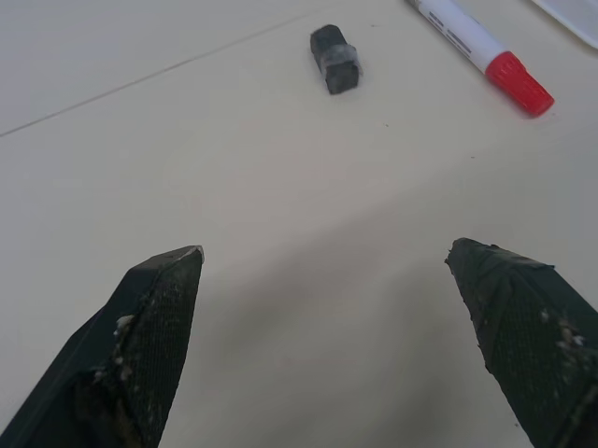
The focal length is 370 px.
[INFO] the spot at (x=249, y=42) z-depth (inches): 7.8
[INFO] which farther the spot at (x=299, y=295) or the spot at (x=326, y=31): spot at (x=326, y=31)
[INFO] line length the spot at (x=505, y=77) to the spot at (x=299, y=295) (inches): 5.4
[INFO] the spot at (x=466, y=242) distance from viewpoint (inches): 3.8
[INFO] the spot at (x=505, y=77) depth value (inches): 6.5
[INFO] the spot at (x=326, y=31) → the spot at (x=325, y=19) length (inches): 1.3
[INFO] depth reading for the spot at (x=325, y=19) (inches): 7.9
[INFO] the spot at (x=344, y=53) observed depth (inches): 6.5
